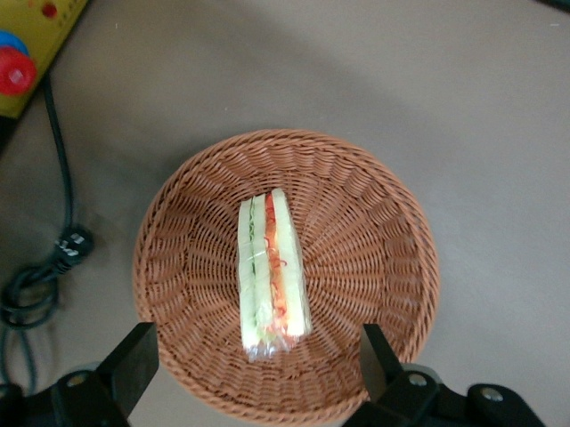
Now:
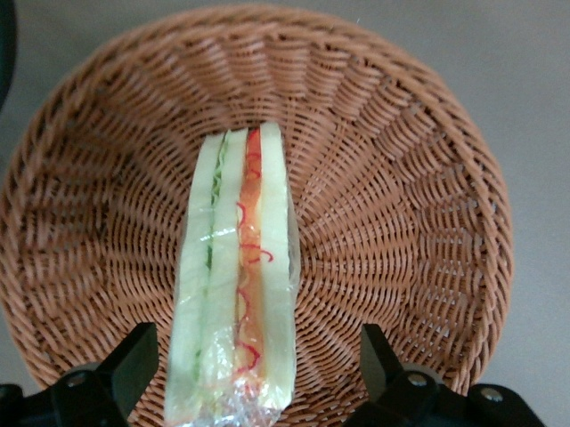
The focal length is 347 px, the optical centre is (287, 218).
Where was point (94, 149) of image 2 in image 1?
[179, 218]
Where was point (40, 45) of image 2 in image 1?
[140, 164]
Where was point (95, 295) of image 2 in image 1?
[185, 308]
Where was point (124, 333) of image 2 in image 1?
[204, 332]
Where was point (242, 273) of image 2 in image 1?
[272, 274]
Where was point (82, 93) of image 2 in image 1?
[174, 191]
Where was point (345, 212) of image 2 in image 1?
[331, 234]
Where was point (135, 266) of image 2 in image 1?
[207, 287]
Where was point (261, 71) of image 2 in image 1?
[267, 160]
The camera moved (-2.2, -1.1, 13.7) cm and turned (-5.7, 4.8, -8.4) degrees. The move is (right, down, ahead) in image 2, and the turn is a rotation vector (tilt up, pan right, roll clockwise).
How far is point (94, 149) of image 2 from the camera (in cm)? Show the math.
In image 1: (179, 218)
Lens distortion: small
With the camera's turn undone = (179, 218) rotated by (5.7, -4.8, 8.4) degrees = (149, 164)
Disparity in x = 149 - 94 = 55 px
Pixels from centre = 149 - 287 = -138 px
Depth = (focal length * move right - pixels from centre * move ahead) / disparity = (347 * (-2.2) - (-138) * 13.7) / 55 = (-763.4 - (-1890.6)) / 55 = 1127.2 / 55 = 20.5 cm
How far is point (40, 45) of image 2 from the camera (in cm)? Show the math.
In image 1: (140, 164)
Lens distortion: small
With the camera's turn undone = (140, 164) rotated by (5.7, -4.8, 8.4) degrees = (113, 100)
Disparity in x = 113 - 40 = 73 px
Pixels from centre = 113 - 287 = -174 px
Depth = (focal length * move right - pixels from centre * move ahead) / disparity = (347 * (-2.2) - (-174) * 13.7) / 73 = (-763.4 - (-2383.8)) / 73 = 1620.4 / 73 = 22.2 cm
